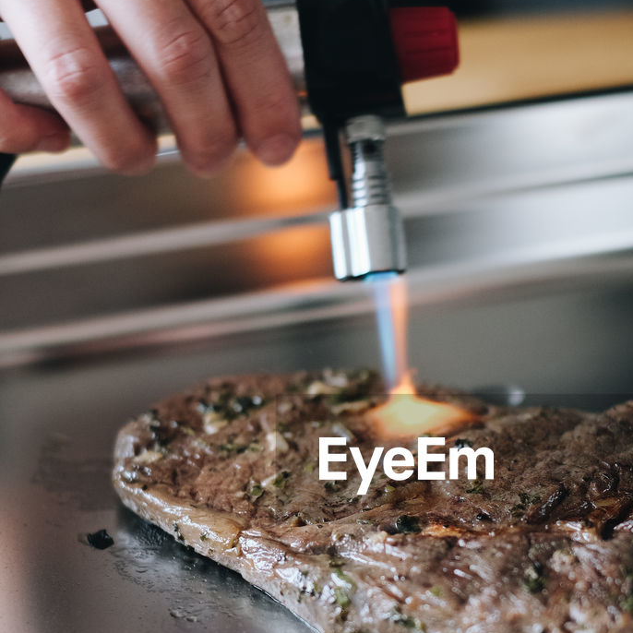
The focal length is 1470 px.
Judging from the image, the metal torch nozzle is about 0.05 metres long.
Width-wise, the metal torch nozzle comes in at 0.02 metres.
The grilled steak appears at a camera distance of 0.42 metres.
